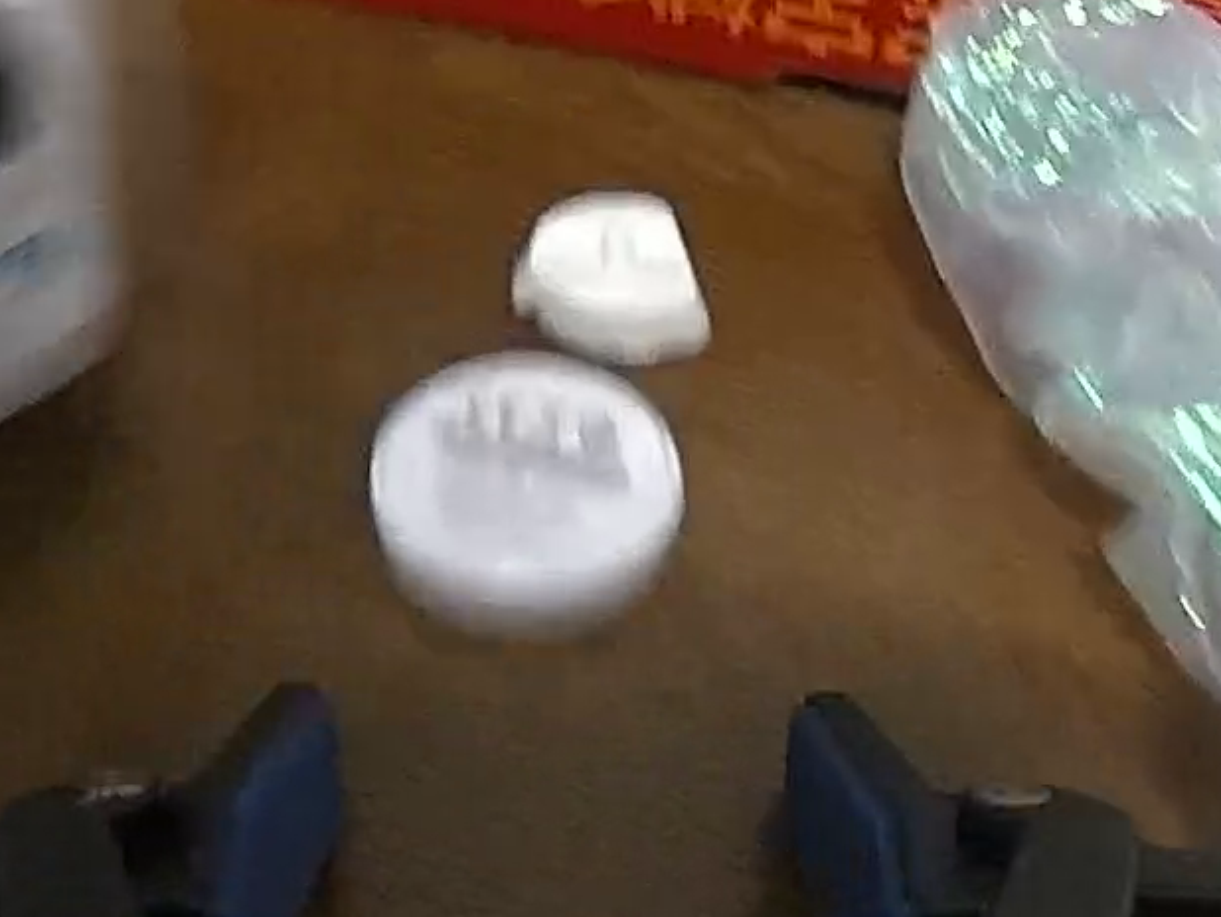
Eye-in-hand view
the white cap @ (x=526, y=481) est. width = 4.0 cm.
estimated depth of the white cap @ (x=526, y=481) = 18.8 cm.
